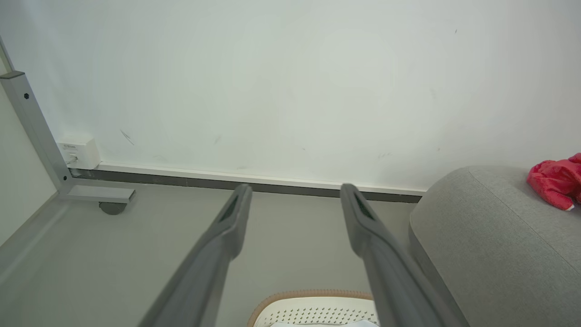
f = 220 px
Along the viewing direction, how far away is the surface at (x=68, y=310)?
0.432 meters
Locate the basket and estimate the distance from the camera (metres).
(x=313, y=309), 0.425 meters
